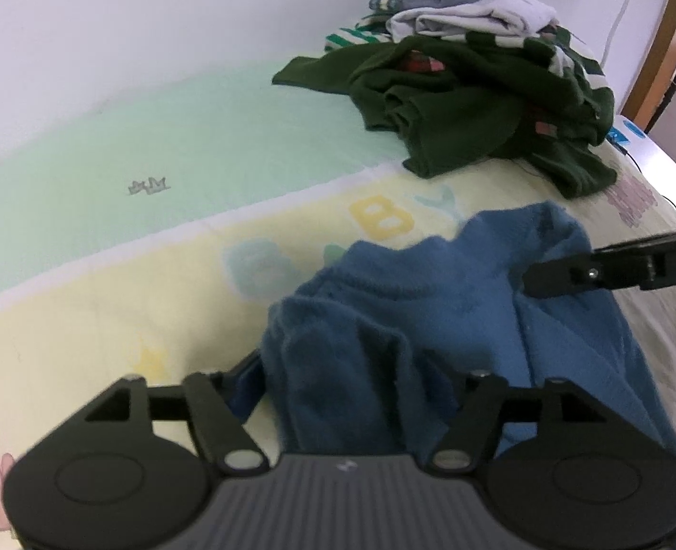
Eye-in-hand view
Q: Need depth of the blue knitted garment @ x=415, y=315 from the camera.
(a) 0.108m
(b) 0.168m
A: b
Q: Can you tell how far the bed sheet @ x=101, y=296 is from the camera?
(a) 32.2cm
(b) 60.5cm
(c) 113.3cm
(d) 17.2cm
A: d
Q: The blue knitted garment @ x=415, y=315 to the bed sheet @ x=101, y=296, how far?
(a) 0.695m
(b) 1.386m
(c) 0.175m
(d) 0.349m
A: c
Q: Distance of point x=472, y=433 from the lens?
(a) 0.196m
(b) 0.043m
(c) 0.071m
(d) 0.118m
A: c
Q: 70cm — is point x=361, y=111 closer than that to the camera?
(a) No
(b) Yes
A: b
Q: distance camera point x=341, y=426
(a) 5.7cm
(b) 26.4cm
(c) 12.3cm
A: c
